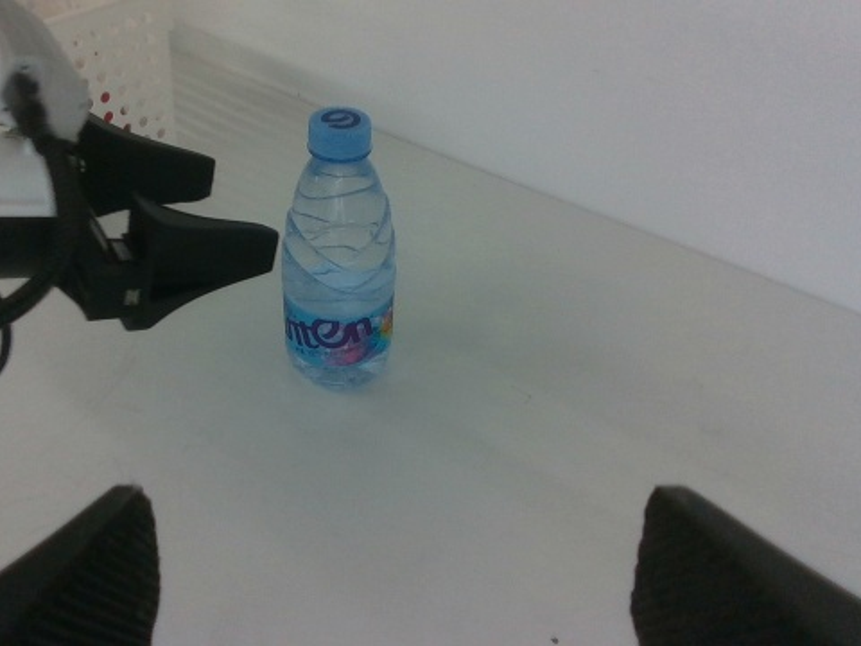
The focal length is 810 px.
Does the bottle lie left or right of the jaws?
[1] left [2] right
[1] left
gap between jaw tips and the blue cap?
[1] 0.169 m [2] 0.309 m [3] 0.565 m [4] 0.092 m
[2] 0.309 m
Going 0.6 m along the direction the fingers point: short of the bottle still?
[1] Yes [2] No
[2] No
